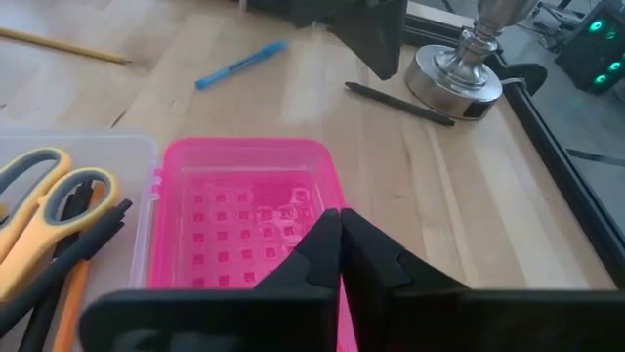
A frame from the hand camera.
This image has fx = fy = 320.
Q: is the gripper left of the blue pen near 276,47? (Y/N)
A: N
Q: Looking at the frame, which way is the blue pen near 276,47 from the yellow-handled scissors, up or down?
A: up
Q: Which side of the frame should the yellow-handled scissors be slid toward to align with the gripper?
A: right
Q: Which side of the image would the black pen near 369,93 move toward on its way to the yellow-handled scissors, the left or the right?
A: left
